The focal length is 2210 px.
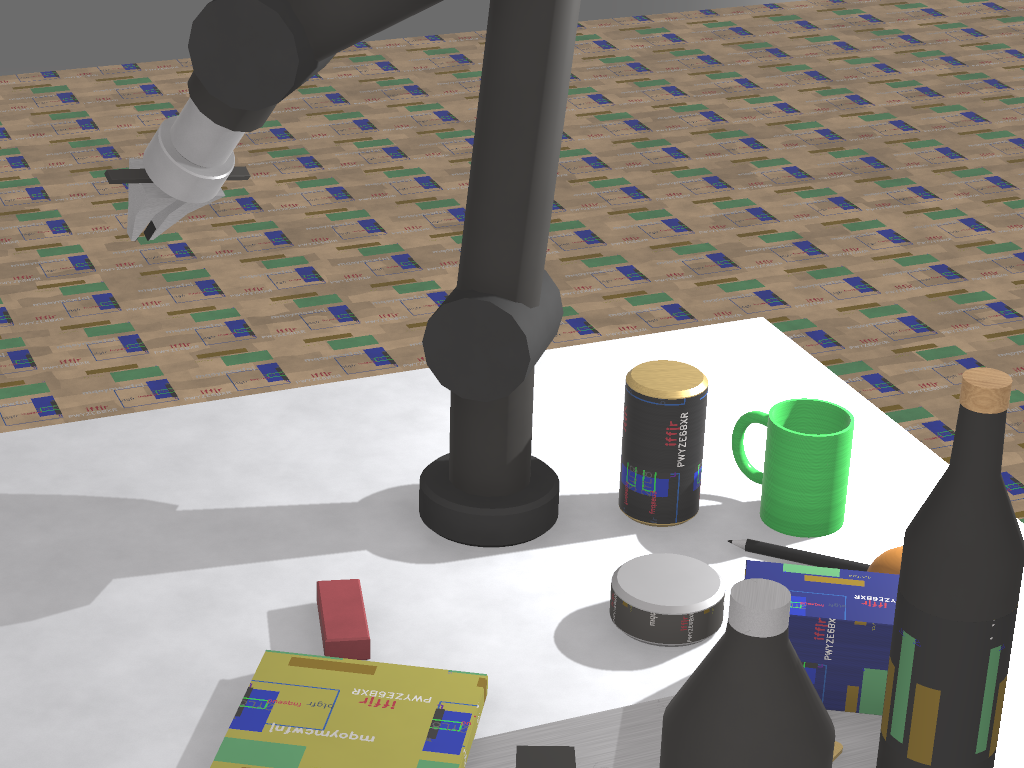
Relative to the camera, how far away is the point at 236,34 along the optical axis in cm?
159.4

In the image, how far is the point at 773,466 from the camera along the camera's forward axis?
177.3 cm

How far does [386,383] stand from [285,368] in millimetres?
2169

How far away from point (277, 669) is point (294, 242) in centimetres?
322.4

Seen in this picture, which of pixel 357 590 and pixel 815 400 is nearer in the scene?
pixel 357 590

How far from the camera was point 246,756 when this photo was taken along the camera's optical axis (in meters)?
1.463

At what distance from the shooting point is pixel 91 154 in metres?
5.181

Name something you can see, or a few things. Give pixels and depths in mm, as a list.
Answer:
- block (343,619): 1613 mm
- mug (801,465): 1755 mm

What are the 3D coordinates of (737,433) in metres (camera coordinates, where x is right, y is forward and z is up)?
(0.185, 1.819, -0.041)

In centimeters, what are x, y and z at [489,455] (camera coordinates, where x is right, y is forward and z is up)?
(-1.8, 173.9, -5.6)

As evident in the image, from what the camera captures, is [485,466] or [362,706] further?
[485,466]

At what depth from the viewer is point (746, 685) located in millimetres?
1094

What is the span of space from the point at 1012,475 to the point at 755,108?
198.6 cm

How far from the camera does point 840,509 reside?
1.786 m

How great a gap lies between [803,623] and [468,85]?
4.317 meters

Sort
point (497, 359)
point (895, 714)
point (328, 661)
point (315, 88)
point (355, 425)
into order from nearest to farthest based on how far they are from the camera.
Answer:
point (895, 714) → point (328, 661) → point (497, 359) → point (355, 425) → point (315, 88)

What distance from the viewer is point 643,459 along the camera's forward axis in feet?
5.790

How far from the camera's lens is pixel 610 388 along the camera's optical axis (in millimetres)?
2021
